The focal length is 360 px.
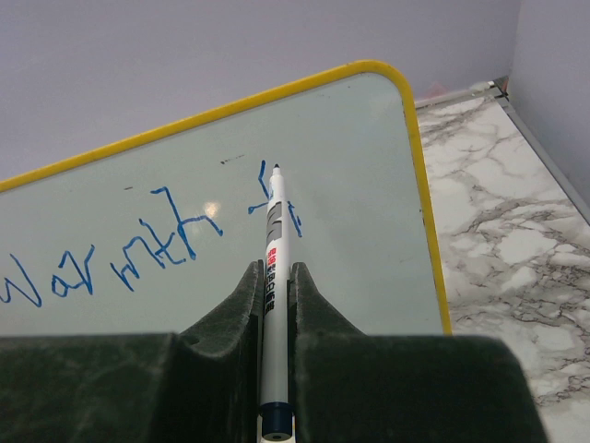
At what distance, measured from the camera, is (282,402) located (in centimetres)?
8.7

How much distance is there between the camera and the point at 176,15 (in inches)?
19.01

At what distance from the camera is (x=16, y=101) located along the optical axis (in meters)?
0.562

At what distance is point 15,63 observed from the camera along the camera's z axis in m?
0.517

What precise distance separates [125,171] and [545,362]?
0.376 metres

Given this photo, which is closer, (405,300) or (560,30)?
(405,300)

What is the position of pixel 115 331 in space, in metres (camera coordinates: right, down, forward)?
(-0.140, 0.083, 0.276)

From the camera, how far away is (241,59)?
53.7cm

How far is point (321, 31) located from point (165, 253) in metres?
0.419

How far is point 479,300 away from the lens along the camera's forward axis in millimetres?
369

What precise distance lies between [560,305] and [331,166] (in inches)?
11.38

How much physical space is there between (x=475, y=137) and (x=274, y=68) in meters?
0.313

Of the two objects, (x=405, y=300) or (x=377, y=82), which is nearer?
(x=377, y=82)

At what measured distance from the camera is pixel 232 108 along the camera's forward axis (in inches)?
8.07

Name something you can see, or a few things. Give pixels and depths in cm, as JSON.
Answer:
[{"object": "whiteboard", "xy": [359, 240], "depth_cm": 23.5}, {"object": "marker", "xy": [275, 226], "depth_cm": 15.4}]

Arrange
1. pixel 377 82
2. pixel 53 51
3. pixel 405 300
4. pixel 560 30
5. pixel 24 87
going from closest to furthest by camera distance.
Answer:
1. pixel 377 82
2. pixel 405 300
3. pixel 560 30
4. pixel 53 51
5. pixel 24 87

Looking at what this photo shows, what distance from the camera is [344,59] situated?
0.547 meters

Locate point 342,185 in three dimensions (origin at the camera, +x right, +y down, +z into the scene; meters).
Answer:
(0.027, -0.023, 0.221)
